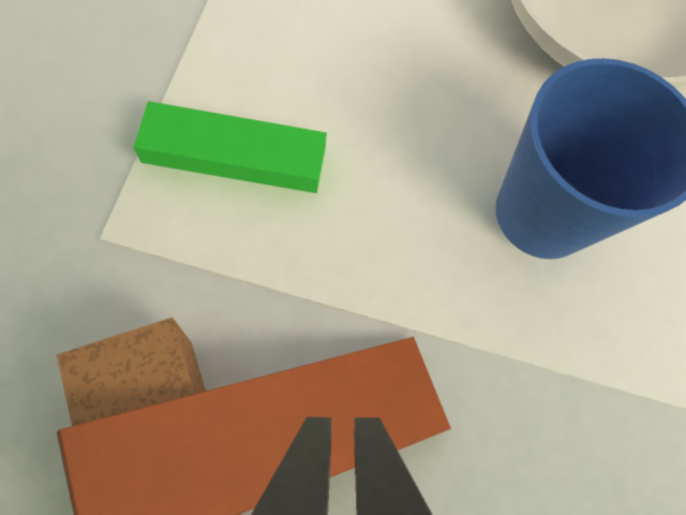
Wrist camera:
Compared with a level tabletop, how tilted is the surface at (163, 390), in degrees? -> 0
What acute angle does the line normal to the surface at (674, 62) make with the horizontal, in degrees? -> 57
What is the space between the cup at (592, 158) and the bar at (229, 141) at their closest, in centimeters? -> 9.6
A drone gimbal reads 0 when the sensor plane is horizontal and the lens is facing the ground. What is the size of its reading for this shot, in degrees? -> 20
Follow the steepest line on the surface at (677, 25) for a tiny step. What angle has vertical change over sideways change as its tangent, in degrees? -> 29
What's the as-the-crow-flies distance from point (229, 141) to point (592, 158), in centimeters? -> 19.2
